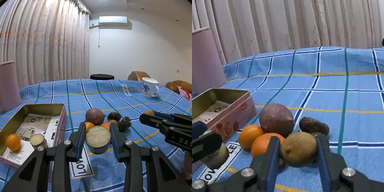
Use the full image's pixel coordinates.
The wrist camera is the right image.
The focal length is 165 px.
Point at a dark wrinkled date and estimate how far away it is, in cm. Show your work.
Position in the image: (313, 125)
Edges: (299, 122), (329, 130)
Size in pixels = √((329 - 299)² + (130 - 122)²) = 31 px
True size ≈ 4.2 cm
Distance from the camera = focal length × true size / size in pixels = 165 × 4.2 / 31 = 22.4 cm
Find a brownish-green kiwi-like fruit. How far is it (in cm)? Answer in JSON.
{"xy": [298, 149], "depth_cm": 10.6}
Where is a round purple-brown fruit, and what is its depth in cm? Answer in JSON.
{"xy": [277, 121], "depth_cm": 22.0}
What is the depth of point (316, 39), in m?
1.47
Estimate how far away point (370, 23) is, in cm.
199.2
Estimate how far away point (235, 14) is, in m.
1.05
